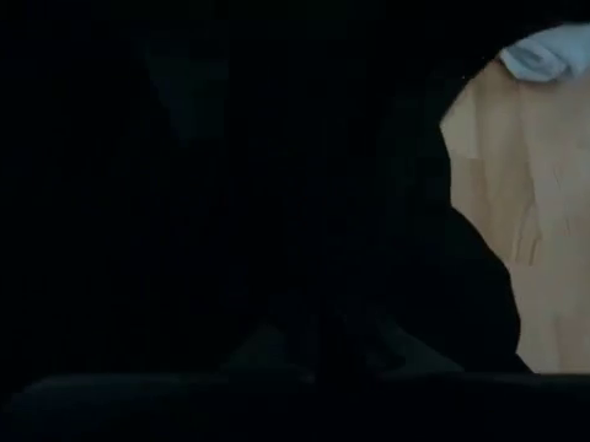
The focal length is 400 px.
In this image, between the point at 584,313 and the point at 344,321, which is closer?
the point at 344,321

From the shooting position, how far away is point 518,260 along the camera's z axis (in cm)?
29.2

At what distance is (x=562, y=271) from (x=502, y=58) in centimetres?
19.2

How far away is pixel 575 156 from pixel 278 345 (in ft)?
1.247

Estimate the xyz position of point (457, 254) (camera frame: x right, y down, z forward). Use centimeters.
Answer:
(10.7, 2.2, 26.2)

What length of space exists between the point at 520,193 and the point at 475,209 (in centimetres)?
4.9

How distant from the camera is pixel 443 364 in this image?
0.210 ft

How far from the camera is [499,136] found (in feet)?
1.070

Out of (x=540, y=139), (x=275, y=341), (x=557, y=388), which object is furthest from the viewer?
(x=540, y=139)

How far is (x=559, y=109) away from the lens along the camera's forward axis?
0.359 m

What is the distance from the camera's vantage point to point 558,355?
276 millimetres

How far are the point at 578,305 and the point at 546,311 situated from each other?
0.104 feet

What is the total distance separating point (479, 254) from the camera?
27.1 cm

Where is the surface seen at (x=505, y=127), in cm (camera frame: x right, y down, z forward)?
(17.5, -7.8, 33.1)

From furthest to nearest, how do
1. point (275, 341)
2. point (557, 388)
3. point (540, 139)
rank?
point (540, 139)
point (275, 341)
point (557, 388)

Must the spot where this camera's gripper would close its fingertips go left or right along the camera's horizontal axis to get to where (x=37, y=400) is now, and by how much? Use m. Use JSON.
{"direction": "left", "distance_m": 0.033}

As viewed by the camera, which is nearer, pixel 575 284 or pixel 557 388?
pixel 557 388

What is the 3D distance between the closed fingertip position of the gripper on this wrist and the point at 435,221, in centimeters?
17.9

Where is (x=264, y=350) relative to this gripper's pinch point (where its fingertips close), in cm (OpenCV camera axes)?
(-1.4, 0.1, -4.5)

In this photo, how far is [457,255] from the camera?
0.858ft

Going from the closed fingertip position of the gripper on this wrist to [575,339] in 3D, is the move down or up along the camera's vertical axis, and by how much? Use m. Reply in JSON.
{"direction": "down", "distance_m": 0.065}

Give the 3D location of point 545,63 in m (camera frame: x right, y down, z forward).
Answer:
(0.215, -0.136, 0.342)

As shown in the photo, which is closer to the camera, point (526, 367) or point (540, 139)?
point (526, 367)

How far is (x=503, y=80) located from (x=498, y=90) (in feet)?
0.049

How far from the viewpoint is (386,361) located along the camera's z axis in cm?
6.1

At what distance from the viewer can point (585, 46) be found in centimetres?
34.6
